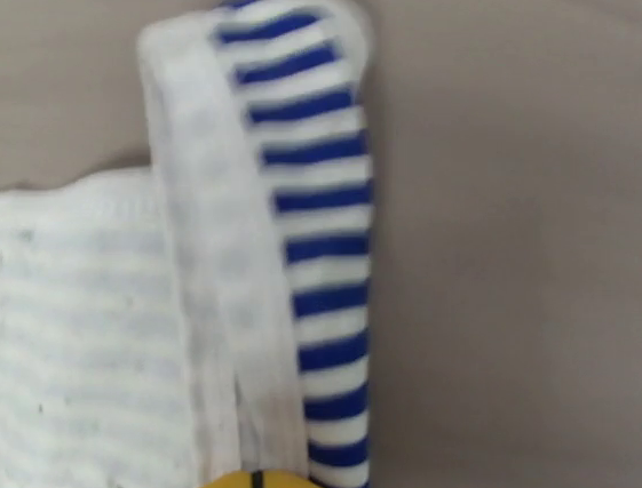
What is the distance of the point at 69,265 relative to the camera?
107 mm

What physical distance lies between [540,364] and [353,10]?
8.9 centimetres

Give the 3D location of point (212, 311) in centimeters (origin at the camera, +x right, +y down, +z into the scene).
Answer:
(-2.1, 1.3, 9.3)

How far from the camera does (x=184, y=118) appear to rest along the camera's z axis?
95 millimetres

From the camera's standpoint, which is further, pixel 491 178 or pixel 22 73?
pixel 22 73

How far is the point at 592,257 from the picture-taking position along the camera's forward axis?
0.089 meters

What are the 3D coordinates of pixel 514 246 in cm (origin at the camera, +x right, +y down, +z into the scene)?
(4.0, 0.0, 9.3)

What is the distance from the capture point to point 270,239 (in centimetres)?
9.1

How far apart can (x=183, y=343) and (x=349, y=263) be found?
1.48 inches

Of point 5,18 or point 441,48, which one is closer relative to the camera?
point 441,48

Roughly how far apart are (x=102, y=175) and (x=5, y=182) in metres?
0.041

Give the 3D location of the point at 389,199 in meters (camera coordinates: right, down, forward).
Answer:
(0.014, -0.009, 0.098)

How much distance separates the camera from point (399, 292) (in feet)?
0.314

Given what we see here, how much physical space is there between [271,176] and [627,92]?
0.285ft

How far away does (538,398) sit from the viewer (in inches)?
3.46

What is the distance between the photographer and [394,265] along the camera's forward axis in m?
0.097

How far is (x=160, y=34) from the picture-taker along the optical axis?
99mm

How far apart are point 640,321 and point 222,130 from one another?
0.099 meters

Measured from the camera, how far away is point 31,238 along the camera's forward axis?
11.0 cm

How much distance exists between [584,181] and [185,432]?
0.101 metres
